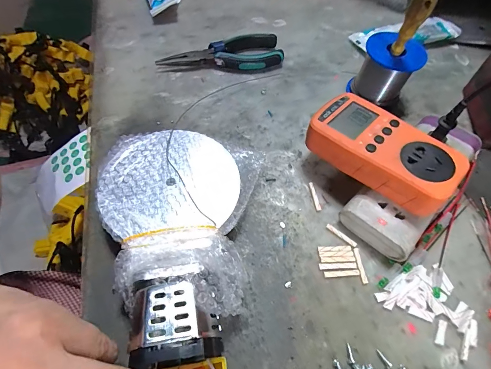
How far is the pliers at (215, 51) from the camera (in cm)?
37.2
